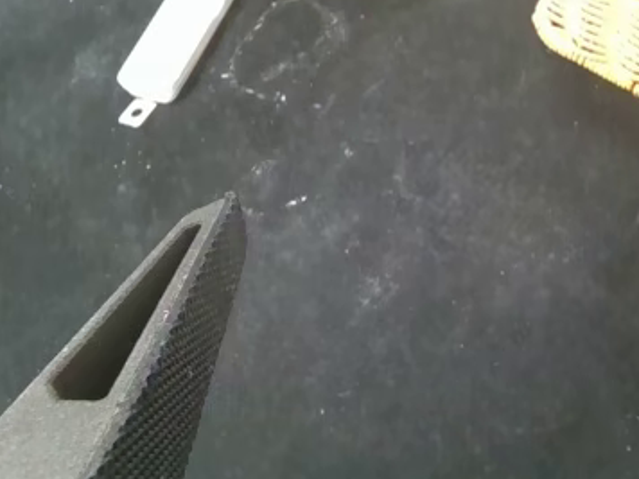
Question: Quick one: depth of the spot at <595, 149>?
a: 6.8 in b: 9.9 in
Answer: b

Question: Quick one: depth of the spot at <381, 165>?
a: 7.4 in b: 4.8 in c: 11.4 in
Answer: c

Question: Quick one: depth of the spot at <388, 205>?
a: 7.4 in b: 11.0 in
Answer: b

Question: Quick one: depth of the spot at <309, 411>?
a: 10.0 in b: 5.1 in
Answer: a

